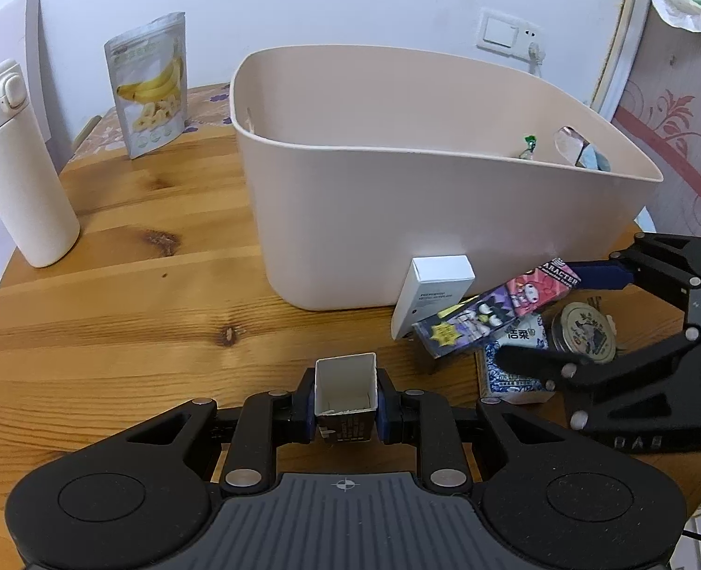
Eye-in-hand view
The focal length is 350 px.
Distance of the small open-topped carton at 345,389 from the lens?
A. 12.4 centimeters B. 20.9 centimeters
A
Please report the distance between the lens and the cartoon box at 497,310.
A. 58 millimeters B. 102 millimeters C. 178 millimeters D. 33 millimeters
C
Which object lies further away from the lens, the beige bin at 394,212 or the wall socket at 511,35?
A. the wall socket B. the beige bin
A
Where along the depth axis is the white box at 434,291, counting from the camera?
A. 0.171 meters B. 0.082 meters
A
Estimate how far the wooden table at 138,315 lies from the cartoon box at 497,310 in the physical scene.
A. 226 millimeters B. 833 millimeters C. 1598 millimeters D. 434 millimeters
A
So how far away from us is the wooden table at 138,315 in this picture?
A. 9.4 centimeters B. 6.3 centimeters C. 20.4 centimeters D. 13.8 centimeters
C
